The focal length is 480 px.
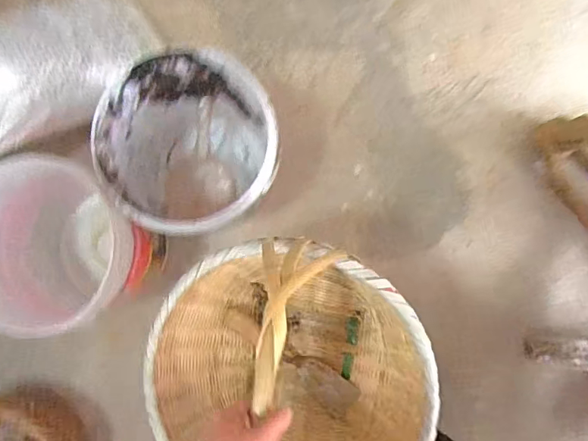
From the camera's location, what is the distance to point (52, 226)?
101.9 cm

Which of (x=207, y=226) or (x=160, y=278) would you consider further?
(x=160, y=278)

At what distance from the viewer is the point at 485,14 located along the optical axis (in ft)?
3.572

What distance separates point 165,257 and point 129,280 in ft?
0.695

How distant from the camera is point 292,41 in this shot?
110.0 centimetres

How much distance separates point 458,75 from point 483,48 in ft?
0.266

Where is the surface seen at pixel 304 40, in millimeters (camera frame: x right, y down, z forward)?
(21, -411, 1098)

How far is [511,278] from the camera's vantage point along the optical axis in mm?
1072

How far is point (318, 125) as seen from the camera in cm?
108.1

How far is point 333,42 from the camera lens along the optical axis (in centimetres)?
109.6

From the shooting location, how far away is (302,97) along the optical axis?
1091mm

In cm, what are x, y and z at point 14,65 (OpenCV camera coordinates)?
(-50.7, -28.1, 82.4)

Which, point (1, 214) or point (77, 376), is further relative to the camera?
point (77, 376)

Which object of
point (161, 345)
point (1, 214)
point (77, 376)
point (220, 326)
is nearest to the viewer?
point (161, 345)

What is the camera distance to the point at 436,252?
1.085 m

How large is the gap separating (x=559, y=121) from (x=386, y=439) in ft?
2.285

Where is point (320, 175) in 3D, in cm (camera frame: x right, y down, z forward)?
(5.7, -10.1, 107.6)

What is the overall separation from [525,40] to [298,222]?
2.059 feet

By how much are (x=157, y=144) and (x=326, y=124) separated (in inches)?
14.86

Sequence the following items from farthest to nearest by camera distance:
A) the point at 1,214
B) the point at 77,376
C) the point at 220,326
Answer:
the point at 77,376, the point at 1,214, the point at 220,326

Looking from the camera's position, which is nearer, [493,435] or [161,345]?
[161,345]

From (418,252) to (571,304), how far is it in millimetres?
325

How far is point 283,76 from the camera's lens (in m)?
1.096
